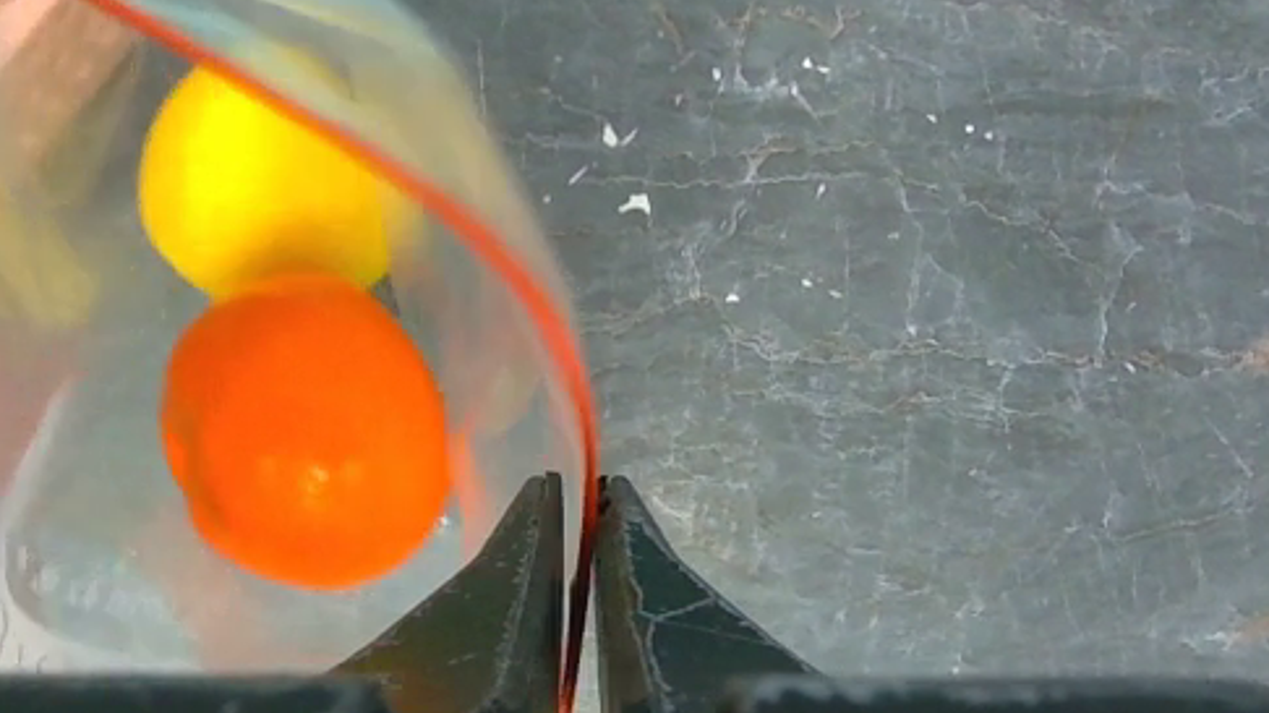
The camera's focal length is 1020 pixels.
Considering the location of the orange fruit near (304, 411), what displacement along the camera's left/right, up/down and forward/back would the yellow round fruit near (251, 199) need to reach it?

Right 0.023 m, down 0.053 m, back 0.033 m.

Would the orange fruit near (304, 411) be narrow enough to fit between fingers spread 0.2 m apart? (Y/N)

Y.

